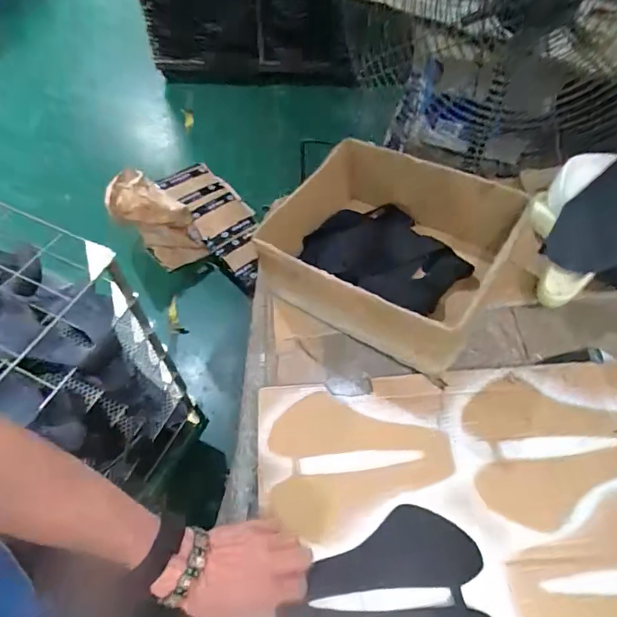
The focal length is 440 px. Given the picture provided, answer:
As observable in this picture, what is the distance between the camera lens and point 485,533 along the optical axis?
540 mm

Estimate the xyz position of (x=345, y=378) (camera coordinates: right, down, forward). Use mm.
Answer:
(55, 105, 656)

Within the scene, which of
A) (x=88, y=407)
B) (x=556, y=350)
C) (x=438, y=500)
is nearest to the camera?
(x=438, y=500)

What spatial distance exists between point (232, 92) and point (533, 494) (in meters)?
2.62

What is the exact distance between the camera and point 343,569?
1.727ft

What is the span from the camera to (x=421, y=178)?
731 millimetres

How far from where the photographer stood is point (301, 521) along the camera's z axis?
55.7 centimetres

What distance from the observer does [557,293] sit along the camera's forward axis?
2.190ft

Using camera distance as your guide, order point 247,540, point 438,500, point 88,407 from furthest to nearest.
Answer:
1. point 88,407
2. point 438,500
3. point 247,540

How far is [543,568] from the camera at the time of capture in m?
0.52

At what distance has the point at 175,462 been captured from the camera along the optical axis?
1.14 metres

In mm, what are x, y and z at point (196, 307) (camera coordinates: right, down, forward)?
(-453, -4, 1759)

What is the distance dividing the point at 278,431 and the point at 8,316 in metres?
0.50

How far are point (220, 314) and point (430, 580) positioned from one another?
4.370ft

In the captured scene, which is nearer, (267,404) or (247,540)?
(247,540)

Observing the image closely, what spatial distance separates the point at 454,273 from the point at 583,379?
24.1cm

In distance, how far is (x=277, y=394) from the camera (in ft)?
2.11

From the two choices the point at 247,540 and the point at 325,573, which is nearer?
the point at 247,540

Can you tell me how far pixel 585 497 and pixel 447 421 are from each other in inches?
7.32

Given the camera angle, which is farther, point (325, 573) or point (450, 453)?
point (450, 453)

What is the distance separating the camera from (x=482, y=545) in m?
0.53

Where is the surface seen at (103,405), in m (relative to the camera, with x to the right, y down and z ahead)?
(-0.377, 0.179, 0.803)

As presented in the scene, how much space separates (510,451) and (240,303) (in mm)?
1266
